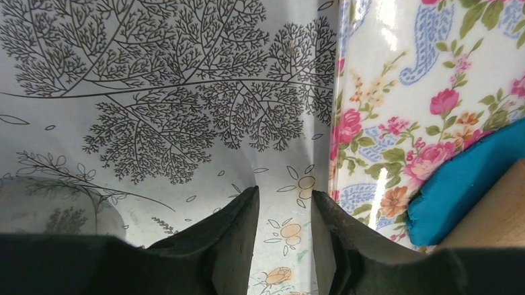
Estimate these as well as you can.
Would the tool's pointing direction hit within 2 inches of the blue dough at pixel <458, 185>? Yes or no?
no
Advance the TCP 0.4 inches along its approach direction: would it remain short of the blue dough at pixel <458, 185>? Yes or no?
yes
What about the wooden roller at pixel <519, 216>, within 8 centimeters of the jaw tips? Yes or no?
no
